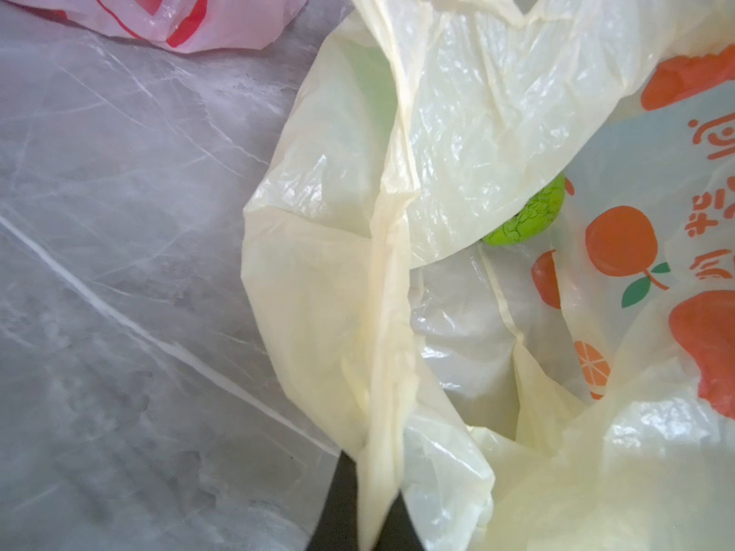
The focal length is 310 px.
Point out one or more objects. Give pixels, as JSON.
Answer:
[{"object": "green fruit", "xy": [528, 215]}]

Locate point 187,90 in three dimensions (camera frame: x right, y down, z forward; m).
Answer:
(-0.113, -0.108, 0.190)

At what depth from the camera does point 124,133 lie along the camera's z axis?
170 mm

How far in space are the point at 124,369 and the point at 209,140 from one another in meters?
0.127

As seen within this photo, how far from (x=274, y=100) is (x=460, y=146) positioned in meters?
0.160

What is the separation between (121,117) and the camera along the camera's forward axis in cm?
17.2

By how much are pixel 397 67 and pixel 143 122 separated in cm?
16.8

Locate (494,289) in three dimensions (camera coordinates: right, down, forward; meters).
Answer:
(0.092, 0.009, 0.226)

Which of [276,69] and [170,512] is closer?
[170,512]

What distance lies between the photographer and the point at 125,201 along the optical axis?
16.0 centimetres

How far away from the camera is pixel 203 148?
0.183m

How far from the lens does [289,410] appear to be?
15.9 centimetres

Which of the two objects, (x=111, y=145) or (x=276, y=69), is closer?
(x=111, y=145)

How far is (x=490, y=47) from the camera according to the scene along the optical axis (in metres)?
0.091

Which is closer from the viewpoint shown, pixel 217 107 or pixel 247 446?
pixel 247 446

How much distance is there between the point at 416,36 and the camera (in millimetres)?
84

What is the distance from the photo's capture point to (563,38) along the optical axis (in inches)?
3.75

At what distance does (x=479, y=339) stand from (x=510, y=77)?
0.154 metres
